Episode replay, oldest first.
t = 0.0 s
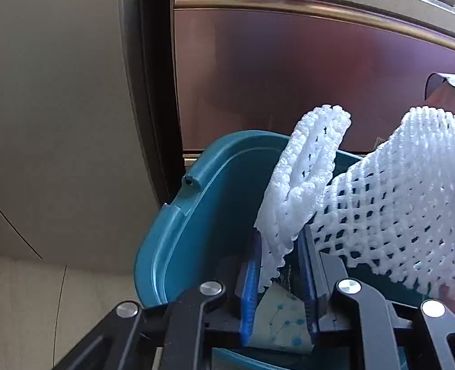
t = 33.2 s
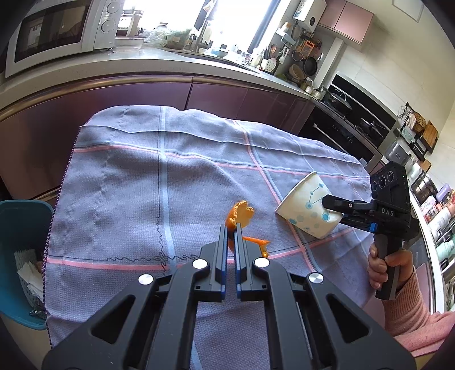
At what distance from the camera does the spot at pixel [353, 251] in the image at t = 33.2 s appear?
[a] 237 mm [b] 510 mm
[a]
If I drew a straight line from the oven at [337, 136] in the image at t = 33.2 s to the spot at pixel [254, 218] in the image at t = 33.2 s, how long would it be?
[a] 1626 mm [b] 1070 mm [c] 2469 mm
[a]
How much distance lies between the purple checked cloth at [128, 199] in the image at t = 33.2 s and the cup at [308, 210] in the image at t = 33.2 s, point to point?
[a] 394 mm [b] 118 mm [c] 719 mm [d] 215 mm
[d]
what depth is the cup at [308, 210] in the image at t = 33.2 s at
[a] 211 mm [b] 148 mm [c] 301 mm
[a]
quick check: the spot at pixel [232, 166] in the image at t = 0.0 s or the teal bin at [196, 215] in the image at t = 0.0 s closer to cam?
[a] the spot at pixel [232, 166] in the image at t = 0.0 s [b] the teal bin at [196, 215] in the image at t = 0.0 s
[b]
